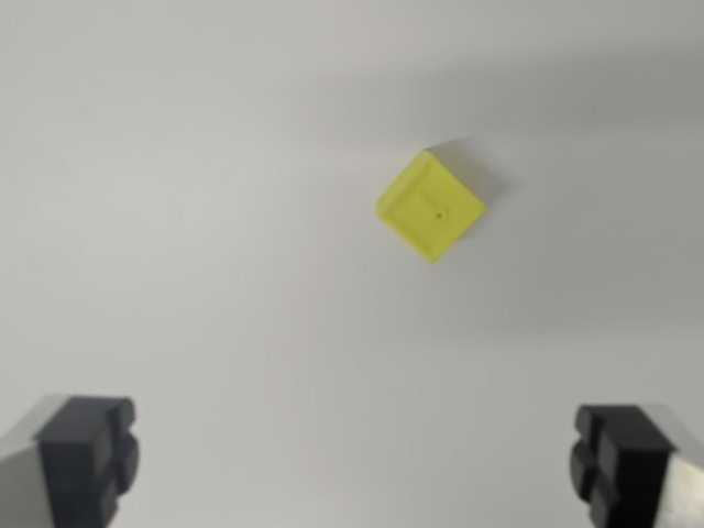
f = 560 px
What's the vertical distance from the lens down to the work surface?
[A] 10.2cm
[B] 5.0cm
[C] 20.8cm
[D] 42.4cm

[D] 42.4cm

